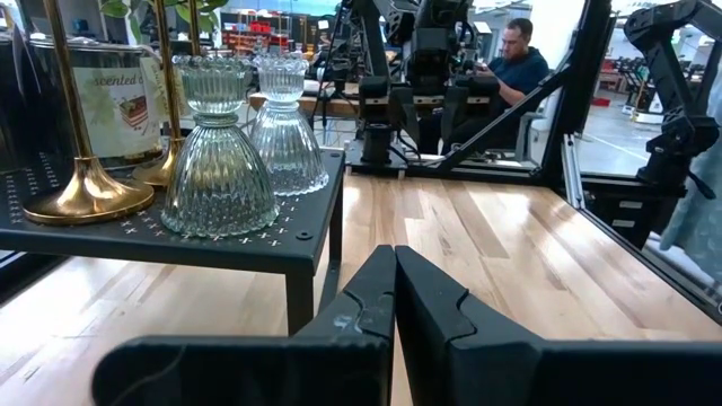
Q: Estimate the distance from the camera to point (403, 307).
A: around 8.9 centimetres
Q: Which one is farther, camera-wise: point (278, 104) or point (205, 90)?
A: point (278, 104)
Q: Is point (133, 200) more distant from the camera than 50 centimetres? Reply YES or NO.
A: NO
Q: Which is the more faraway one, point (351, 303) or point (139, 311)?
A: point (139, 311)
Q: Depth to point (132, 356), please.
A: around 3.5 centimetres
Q: What's the straight distance from point (278, 104) over to point (139, 311)?
A: around 28.5 centimetres
